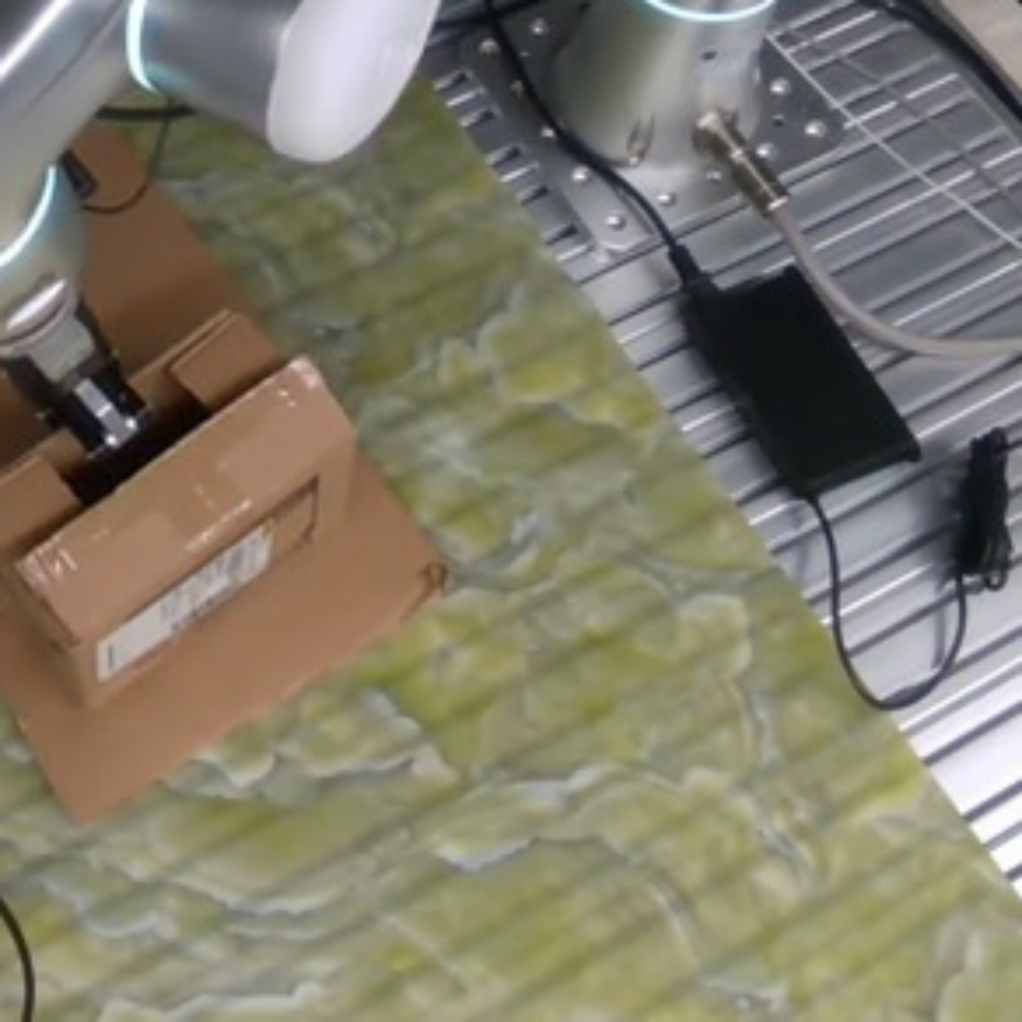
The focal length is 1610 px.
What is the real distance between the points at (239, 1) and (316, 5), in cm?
2.7
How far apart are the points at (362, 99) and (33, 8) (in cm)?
11.7
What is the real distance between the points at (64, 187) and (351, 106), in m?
0.155
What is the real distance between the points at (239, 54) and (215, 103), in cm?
2.9
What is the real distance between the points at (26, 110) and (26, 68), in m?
0.021
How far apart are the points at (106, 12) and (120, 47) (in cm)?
1.8
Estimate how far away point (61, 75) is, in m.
0.570
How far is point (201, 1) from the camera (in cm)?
55.6
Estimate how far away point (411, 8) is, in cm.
56.2
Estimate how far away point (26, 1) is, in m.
0.539
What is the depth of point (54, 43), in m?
0.556
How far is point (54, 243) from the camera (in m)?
0.663
